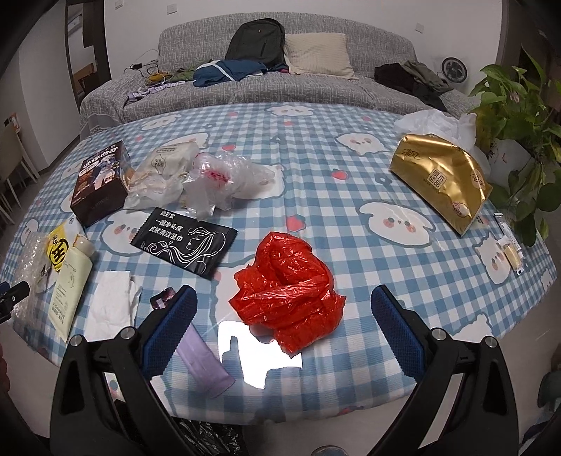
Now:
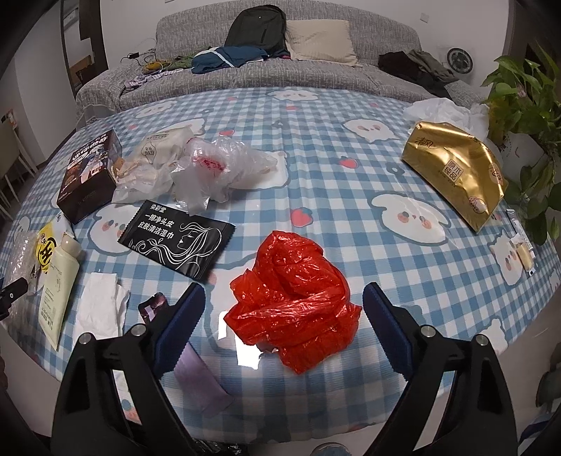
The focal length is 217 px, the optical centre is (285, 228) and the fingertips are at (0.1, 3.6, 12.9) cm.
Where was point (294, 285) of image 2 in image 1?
[287, 275]
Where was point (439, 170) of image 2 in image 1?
[424, 178]
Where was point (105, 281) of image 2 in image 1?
[118, 278]
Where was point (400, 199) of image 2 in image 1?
[387, 206]
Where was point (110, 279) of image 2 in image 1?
[124, 276]
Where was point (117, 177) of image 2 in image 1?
[128, 186]
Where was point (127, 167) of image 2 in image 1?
[138, 177]
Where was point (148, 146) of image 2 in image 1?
[158, 158]
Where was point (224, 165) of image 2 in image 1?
[228, 177]
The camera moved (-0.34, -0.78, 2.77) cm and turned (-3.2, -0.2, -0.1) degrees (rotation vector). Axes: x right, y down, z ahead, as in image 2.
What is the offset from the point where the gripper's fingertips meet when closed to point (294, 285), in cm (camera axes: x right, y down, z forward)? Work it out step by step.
In image 1: (287, 275)
Lens distortion: small
With the camera's turn undone = (287, 275) rotated by (3.2, 0.2, 0.1) degrees = (288, 262)
Disparity in y = 262 - 285 = -23 px
Pixels from centre = 262 - 228 = 34 px
Depth = (focal length · move down - pixels from centre · move ahead) / disparity = (217 · (-0.78) - 34 · 2.77) / (-23) = (-169.26 - 94.18) / (-23) = -263.44 / (-23) = 11.5 cm
Right of the camera = (x - centre x) · depth / focal length = (294 - 285) · 11.5 / 217 = 0.5 cm
Down from the camera = (y - centre y) · depth / focal length = (285 - 228) · 11.5 / 217 = 3.0 cm
Offset = (right, down, depth) - fingertips = (0.5, 3.0, 11.5) - (0.1, 3.6, 12.9) = (0.4, -0.6, -1.4) cm
Between the fingers? yes
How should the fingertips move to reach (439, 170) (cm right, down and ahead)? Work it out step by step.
In image 1: (424, 178)
Lens distortion: too large to triangulate
Estimated depth ≈ 22.5 cm
Right of the camera ≈ 20.1 cm
Down from the camera ≈ -7.7 cm
Offset = (right, down, depth) - fingertips = (20.1, -7.7, 22.5) - (0.1, 3.6, 12.9) = (20.0, -11.3, 9.6) cm
Between the fingers? no
